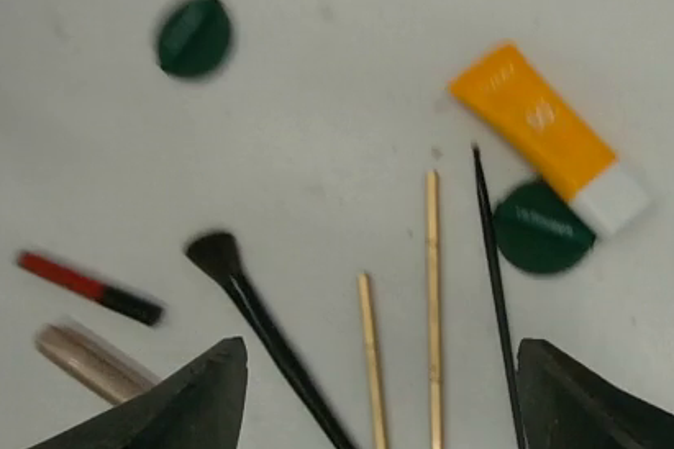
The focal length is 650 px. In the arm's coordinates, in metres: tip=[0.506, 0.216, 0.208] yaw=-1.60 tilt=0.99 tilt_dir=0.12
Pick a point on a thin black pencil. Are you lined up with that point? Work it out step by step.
Thin black pencil: pixel (499, 299)
Spot straight below the gripper: (464, 345)
Error right in the picture ≈ 0.019 m
Error up in the picture ≈ 0.025 m
Picture right, in the arm's axes = (cos(yaw), sin(yaw)) = (cos(-1.60), sin(-1.60)) = (-0.029, -1.000)
Picture up, in the arm's axes = (-sin(yaw), cos(yaw)) = (1.000, -0.029)
Move = error right × picture right + error up × picture up = 0.019 × (-0.029, -1.000) + 0.025 × (1.000, -0.029) = (0.024, -0.020) m
Target = tip + move = (0.506, 0.216) + (0.024, -0.020) = (0.530, 0.196) m
Distance to move = √(0.024² + (-0.020)²) = 0.031 m
Lined up (within 0.02 m)? 0.031 ≥ 0.02, so no
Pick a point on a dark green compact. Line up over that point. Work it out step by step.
Dark green compact: pixel (543, 226)
Spot straight below the gripper: (464, 345)
Error right in the picture ≈ 0.043 m
Error up in the picture ≈ 0.060 m
Picture right, in the arm's axes = (cos(yaw), sin(yaw)) = (cos(-1.60), sin(-1.60)) = (-0.029, -1.000)
Picture up, in the arm's axes = (-sin(yaw), cos(yaw)) = (1.000, -0.029)
Move = error right × picture right + error up × picture up = 0.043 × (-0.029, -1.000) + 0.060 × (1.000, -0.029) = (0.059, -0.045) m
Target = tip + move = (0.506, 0.216) + (0.059, -0.045) = (0.565, 0.171) m
Distance to move = √(0.059² + (-0.045)²) = 0.074 m
Lined up to begin with (within 0.02 m)? 0.074 ≥ 0.02, so no
